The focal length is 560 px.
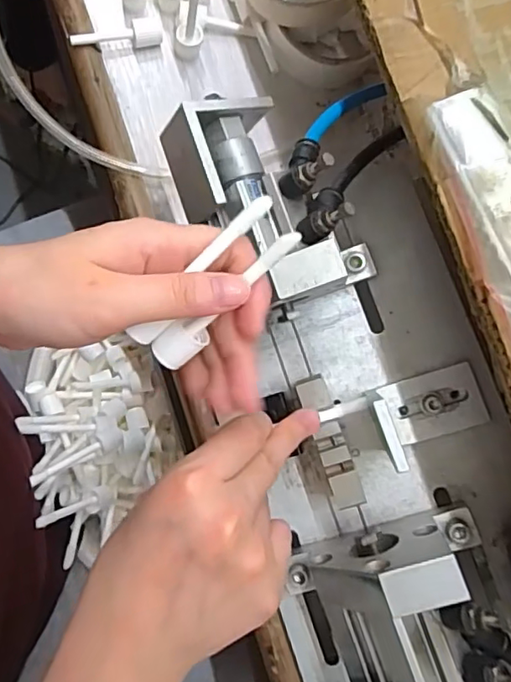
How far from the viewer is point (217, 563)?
23.3 cm

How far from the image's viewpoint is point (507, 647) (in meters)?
0.287

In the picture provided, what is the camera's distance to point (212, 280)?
0.232 m

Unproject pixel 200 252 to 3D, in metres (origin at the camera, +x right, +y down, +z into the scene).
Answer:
(-0.024, -0.039, 0.232)

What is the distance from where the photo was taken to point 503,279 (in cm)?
24.6

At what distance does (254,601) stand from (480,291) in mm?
163

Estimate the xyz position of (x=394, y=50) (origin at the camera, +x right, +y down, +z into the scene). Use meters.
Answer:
(0.066, -0.143, 0.267)

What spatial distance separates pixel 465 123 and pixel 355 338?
0.448ft

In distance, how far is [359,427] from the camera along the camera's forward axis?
0.344 meters

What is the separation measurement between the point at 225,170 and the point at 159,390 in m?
0.240

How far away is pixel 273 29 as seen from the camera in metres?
0.380

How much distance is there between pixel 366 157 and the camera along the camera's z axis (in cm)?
32.2

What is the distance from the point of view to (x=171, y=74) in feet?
1.276

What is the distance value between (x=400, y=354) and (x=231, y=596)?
172mm

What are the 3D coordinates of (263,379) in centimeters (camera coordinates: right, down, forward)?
(0.2, 2.0, 35.5)

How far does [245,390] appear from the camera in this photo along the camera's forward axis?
23.9cm

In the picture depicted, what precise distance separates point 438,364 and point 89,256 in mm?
217

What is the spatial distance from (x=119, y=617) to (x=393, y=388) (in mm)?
190
